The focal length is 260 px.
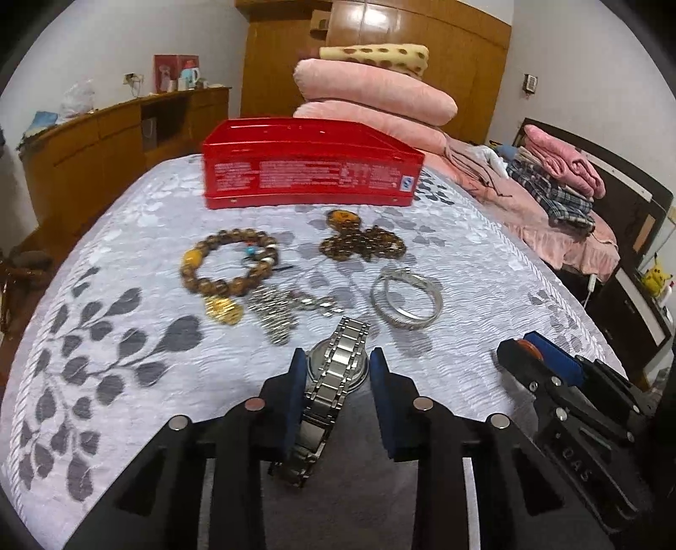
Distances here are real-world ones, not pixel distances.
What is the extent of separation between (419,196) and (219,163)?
0.266m

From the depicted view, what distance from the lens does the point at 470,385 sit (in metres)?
0.131

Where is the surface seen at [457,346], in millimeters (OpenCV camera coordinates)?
(78, 38, 153)

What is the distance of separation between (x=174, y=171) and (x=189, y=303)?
0.303 metres

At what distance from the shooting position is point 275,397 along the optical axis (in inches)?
3.17

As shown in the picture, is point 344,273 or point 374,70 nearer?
point 344,273

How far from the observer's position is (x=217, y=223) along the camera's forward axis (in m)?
0.220

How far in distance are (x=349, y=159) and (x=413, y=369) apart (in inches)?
8.18

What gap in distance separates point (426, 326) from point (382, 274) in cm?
5.4

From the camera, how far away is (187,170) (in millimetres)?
320

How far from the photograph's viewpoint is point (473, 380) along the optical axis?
0.134 metres

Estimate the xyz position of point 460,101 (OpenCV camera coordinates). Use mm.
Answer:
(1570, -2401, 2425)

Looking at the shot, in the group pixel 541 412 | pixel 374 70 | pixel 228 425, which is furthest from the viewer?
pixel 374 70

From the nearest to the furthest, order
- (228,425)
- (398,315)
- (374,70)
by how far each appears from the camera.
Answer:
1. (228,425)
2. (398,315)
3. (374,70)

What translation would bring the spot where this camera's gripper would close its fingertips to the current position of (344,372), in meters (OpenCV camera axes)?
(0.003, 0.003, -0.016)

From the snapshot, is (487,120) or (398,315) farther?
(487,120)

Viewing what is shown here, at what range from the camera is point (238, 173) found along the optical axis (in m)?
0.219

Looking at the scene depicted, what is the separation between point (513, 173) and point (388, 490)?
1442 mm

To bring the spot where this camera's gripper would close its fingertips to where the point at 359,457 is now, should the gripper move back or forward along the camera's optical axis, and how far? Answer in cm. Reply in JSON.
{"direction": "back", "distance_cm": 3.3}

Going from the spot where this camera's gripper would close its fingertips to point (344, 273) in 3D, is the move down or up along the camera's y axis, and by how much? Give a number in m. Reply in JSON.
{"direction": "up", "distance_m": 0.046}

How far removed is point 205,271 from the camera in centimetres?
16.8

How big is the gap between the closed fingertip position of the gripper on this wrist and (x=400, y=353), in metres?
0.039

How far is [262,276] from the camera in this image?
16.6 centimetres

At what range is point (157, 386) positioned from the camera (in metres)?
0.102

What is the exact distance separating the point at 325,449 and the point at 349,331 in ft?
0.196

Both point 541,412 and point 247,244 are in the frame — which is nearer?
point 541,412

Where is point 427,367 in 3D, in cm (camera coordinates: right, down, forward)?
(5.1, 4.6, 13.9)
